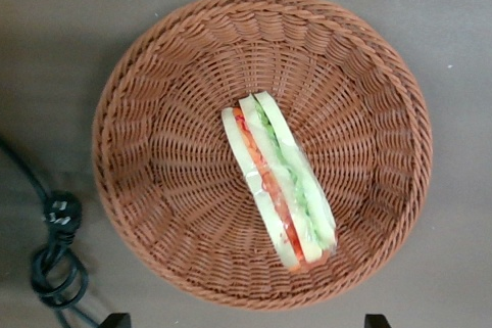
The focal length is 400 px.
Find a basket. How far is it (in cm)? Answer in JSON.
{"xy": [164, 177], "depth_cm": 39.2}
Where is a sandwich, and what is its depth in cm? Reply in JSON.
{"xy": [278, 179], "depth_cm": 31.1}
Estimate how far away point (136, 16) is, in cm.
34.1
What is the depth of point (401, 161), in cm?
35.5
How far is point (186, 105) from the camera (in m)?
0.36
